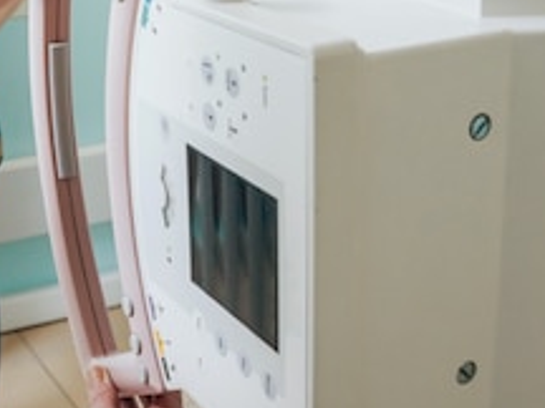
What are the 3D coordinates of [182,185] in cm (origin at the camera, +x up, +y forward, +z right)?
(1, 83, -6)

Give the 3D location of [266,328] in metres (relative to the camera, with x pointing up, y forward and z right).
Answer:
(-0.07, 0.77, 0.00)

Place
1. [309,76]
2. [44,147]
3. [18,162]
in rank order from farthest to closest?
[18,162]
[44,147]
[309,76]

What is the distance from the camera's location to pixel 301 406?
2.42 ft

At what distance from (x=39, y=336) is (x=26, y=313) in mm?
66

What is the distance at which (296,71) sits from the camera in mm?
683

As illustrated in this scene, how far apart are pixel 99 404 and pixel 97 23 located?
208 centimetres

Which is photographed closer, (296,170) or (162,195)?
(296,170)

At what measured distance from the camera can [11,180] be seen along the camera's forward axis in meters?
2.97

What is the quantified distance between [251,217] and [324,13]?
0.42ft

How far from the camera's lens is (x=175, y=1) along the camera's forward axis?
30.9 inches

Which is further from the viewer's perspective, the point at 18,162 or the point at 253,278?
the point at 18,162

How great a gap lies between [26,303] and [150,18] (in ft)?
7.86

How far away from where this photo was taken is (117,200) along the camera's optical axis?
0.91 m

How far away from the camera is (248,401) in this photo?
2.62 feet

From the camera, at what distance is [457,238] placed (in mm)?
743

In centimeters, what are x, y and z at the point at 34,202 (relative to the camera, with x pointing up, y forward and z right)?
(0, 302, -57)

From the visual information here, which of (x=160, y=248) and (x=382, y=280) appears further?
(x=160, y=248)

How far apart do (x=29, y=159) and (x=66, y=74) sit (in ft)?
6.78

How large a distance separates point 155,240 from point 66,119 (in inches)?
7.1

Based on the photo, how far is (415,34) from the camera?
0.72 m

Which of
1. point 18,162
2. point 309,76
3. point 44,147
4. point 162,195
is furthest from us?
point 18,162

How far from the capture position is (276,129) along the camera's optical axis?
0.71 m
